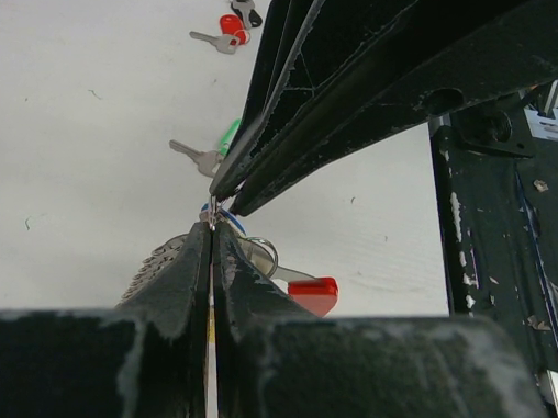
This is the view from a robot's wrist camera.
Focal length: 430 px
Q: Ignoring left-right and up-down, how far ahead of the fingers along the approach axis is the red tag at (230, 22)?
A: approximately 330 millimetres
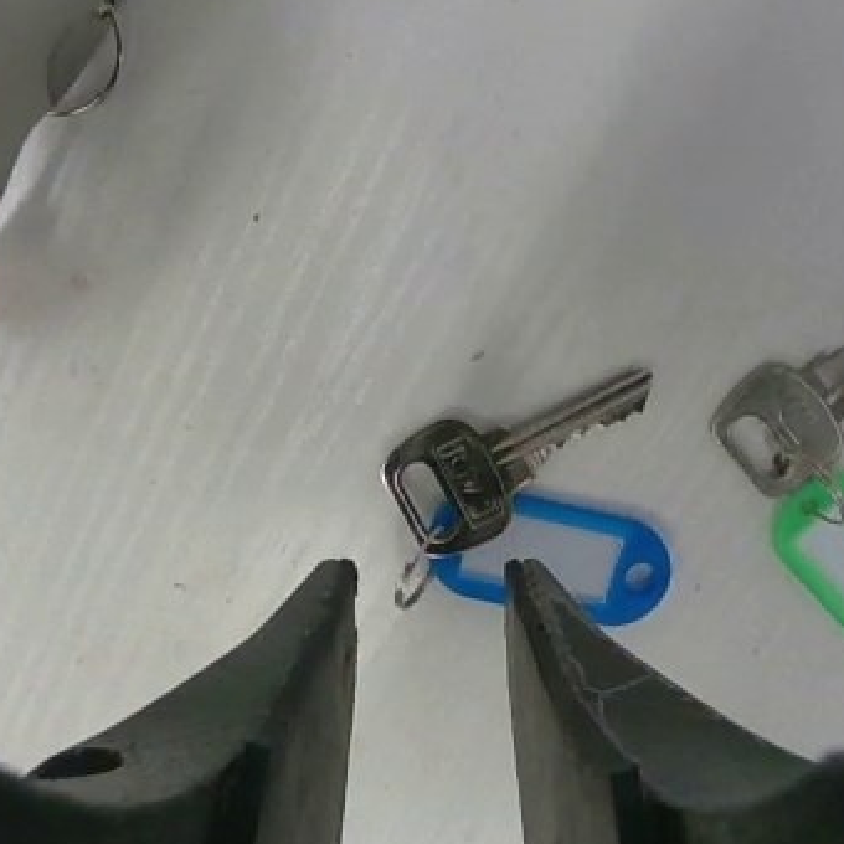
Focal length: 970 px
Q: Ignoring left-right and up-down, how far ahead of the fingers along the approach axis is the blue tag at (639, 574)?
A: approximately 23 millimetres
